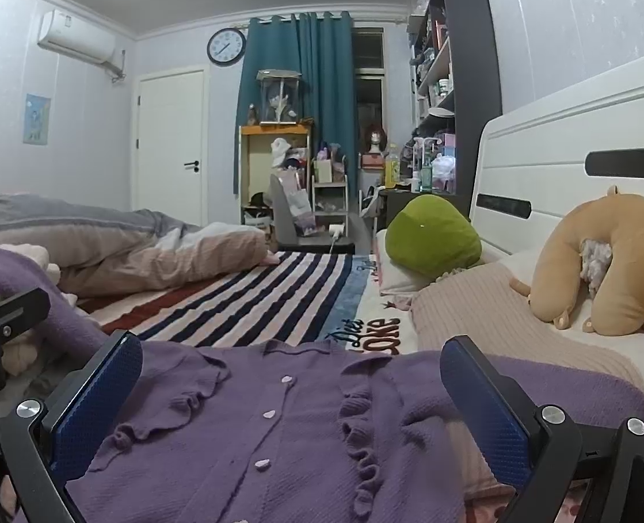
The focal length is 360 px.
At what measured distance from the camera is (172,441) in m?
0.381

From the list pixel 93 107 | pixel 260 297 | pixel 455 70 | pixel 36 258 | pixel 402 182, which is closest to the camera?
pixel 36 258

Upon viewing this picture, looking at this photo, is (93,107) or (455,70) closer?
(455,70)

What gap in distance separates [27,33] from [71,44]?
49.9 cm

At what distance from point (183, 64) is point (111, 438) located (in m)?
3.878

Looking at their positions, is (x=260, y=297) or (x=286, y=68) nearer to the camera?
(x=260, y=297)

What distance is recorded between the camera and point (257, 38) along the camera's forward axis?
2.967m

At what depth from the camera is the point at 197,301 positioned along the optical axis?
95.0 cm

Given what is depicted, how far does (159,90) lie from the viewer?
3263 mm

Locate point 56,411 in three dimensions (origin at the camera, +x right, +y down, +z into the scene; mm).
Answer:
(-66, 41, 66)

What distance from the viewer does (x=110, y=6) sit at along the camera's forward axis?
91.75 inches

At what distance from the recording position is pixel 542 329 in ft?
1.833

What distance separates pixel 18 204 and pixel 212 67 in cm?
320.8

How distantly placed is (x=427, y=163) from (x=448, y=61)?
674mm

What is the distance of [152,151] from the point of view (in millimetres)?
3413

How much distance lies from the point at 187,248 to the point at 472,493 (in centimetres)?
103.6

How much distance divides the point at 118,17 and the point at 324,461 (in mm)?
4153

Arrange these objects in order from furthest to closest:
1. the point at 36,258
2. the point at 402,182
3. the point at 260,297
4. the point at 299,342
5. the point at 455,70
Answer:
the point at 402,182
the point at 455,70
the point at 260,297
the point at 299,342
the point at 36,258

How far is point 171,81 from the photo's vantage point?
323.0 centimetres

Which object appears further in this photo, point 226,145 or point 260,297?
point 226,145

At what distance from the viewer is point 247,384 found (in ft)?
1.794

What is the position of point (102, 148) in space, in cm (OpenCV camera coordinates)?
(-223.8, -113.4, 299.1)

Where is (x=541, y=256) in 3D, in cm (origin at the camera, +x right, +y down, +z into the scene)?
(49.1, -0.1, 68.1)
